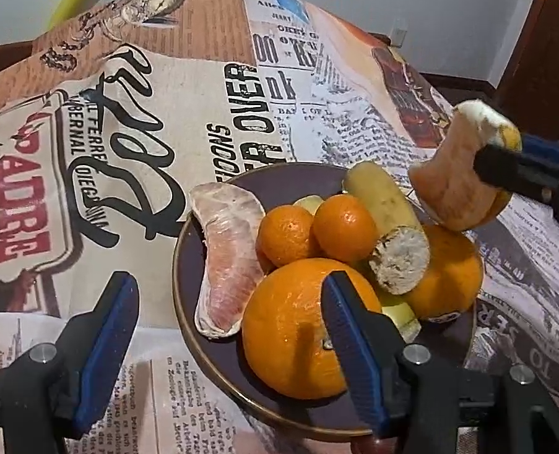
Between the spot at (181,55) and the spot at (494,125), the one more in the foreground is the spot at (494,125).
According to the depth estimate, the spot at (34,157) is 24 centimeters from the camera.
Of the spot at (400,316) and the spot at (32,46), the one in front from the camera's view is the spot at (400,316).
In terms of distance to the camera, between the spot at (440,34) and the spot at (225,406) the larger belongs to the spot at (440,34).
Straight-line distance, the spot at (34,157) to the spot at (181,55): 24 centimeters.
